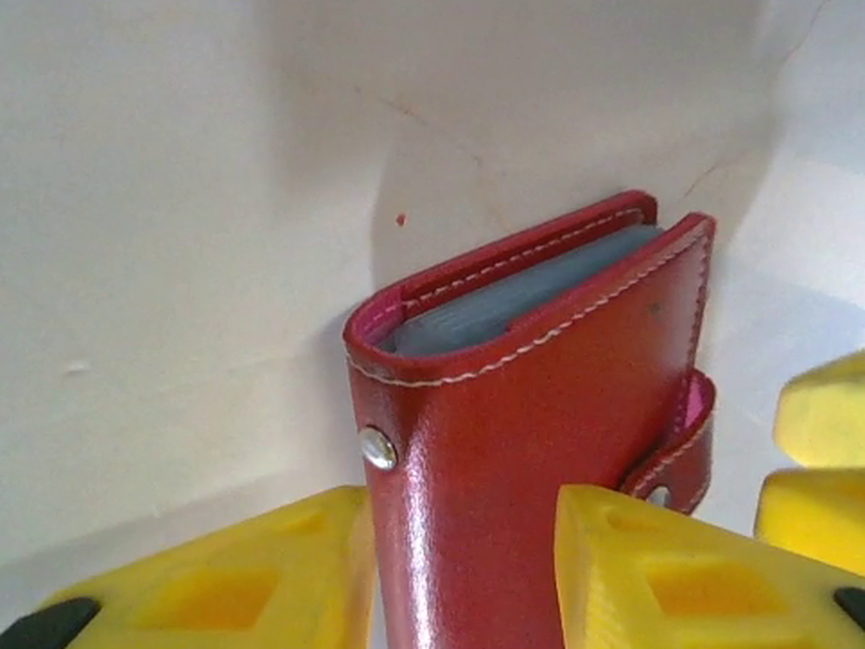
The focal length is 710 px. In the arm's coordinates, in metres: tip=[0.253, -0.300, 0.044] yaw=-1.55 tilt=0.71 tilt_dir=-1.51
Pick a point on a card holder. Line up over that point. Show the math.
Card holder: pixel (506, 424)
Spot straight below the gripper: (439, 500)
Offset right in the picture ~ 0.011 m
Offset up in the picture ~ 0.008 m
Picture right, in the arm's axes = (cos(yaw), sin(yaw)) = (cos(-1.55), sin(-1.55)) = (0.021, -1.000)
Picture up, in the arm's axes = (-sin(yaw), cos(yaw)) = (1.000, 0.021)
Move = offset right * picture right + offset up * picture up = 0.011 * (0.021, -1.000) + 0.008 * (1.000, 0.021) = (0.008, -0.011) m
Target = tip + move = (0.253, -0.300) + (0.008, -0.011) = (0.261, -0.311) m
Length of the move = sqrt(0.008**2 + (-0.011)**2) = 0.014 m
Lined up before the move (within 0.02 m)? 0.014 < 0.02, so yes
